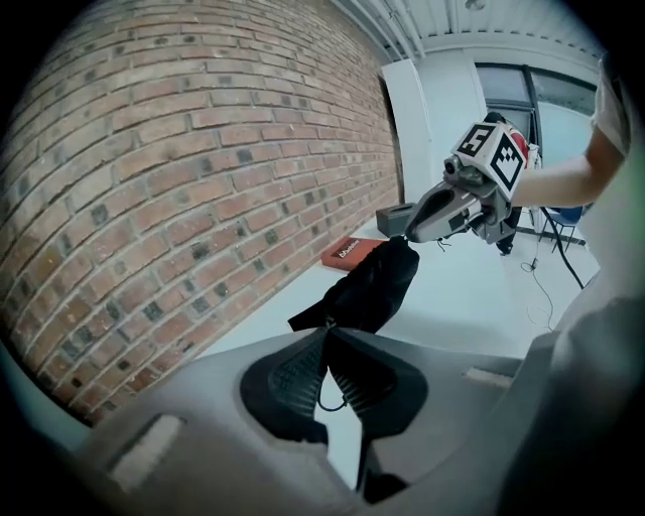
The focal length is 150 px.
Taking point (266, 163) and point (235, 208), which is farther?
point (266, 163)

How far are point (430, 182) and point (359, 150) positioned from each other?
779 millimetres

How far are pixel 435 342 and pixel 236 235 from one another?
499mm

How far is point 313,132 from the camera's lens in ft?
1.552

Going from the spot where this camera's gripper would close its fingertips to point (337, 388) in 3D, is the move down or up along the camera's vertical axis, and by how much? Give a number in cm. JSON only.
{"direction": "down", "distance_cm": 16.9}

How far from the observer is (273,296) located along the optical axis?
460mm

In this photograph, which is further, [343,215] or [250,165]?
[343,215]

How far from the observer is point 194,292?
0.950ft

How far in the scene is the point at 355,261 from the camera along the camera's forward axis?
0.464 m

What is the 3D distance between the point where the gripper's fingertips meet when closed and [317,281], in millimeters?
371

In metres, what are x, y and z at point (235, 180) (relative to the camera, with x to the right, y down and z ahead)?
(-0.223, -0.187, 0.326)

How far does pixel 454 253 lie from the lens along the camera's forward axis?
41.6cm

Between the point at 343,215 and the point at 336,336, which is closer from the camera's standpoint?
the point at 336,336

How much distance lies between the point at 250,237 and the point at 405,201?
1.391 meters

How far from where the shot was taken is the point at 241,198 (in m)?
0.346

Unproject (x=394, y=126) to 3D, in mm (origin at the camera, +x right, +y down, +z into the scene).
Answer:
(637, -1186, 1072)

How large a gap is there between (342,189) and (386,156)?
697 millimetres

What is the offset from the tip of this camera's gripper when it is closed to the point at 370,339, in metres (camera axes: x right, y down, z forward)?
(0.020, -0.001, -0.024)

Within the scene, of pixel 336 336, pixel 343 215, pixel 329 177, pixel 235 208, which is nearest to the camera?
pixel 336 336

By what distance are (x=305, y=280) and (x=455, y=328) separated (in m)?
0.421

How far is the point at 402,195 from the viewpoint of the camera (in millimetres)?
1319

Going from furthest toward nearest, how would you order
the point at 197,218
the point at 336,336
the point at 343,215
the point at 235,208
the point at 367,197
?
1. the point at 367,197
2. the point at 343,215
3. the point at 235,208
4. the point at 197,218
5. the point at 336,336

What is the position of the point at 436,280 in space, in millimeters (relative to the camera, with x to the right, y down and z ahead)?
(297, 66, 349)

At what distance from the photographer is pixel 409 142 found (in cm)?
98.3

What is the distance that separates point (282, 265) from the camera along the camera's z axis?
47.9cm

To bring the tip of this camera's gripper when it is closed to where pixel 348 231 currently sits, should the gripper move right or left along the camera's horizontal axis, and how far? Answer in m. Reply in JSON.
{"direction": "right", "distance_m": 0.107}

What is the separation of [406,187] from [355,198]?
0.812 m
